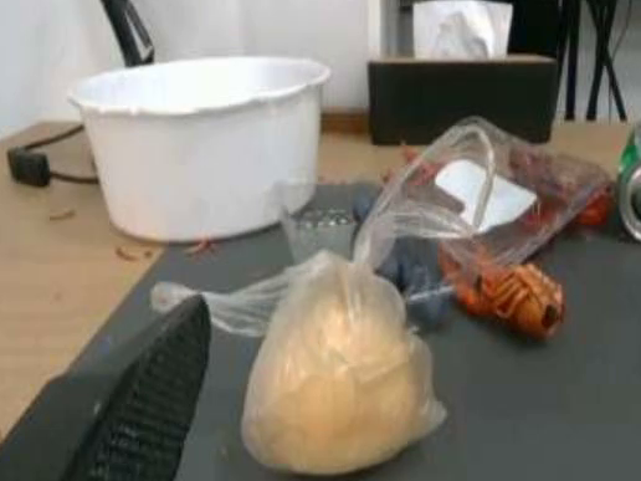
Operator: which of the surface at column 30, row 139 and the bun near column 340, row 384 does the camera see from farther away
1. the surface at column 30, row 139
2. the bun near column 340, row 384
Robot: 1. the surface at column 30, row 139
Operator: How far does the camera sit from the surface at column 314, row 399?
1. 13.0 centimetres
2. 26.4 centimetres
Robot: 2. 26.4 centimetres
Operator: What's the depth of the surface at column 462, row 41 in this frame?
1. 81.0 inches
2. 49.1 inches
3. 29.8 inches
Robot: 3. 29.8 inches
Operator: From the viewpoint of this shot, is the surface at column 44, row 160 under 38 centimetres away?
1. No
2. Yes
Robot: 1. No
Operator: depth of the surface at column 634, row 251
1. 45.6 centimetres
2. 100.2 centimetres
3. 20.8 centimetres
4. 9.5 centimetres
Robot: 1. 45.6 centimetres
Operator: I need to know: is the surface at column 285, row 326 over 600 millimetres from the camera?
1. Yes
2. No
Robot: 2. No
